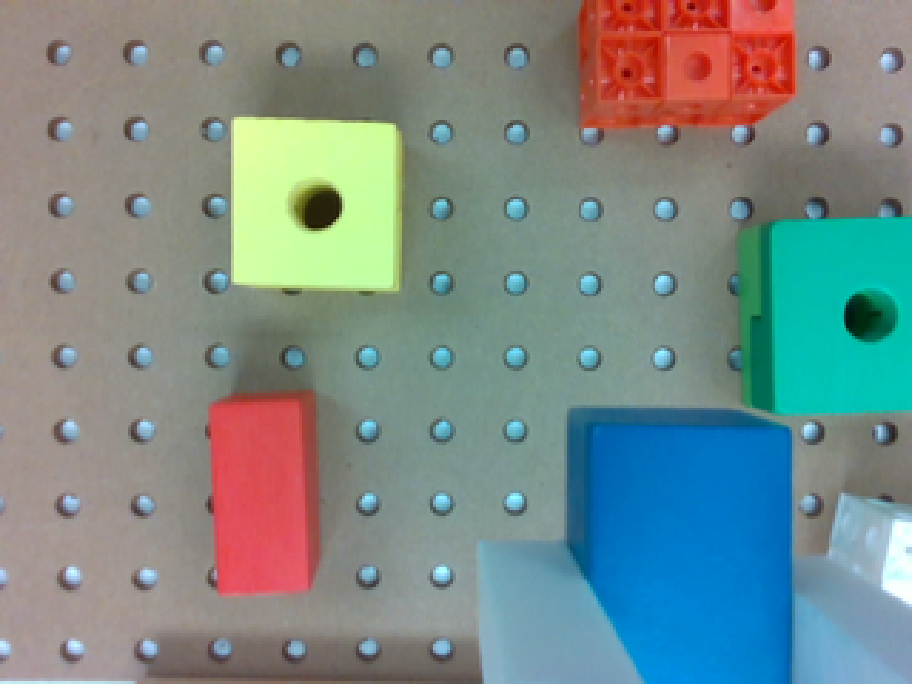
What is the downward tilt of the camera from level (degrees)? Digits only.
88
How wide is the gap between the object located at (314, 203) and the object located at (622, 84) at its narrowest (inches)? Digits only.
2
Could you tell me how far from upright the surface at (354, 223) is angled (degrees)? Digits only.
89
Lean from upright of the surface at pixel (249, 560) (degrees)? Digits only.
87
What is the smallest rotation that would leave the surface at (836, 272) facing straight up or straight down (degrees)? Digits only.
1
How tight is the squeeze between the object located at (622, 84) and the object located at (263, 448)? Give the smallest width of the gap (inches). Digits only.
5
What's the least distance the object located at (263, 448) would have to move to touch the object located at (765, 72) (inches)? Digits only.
6
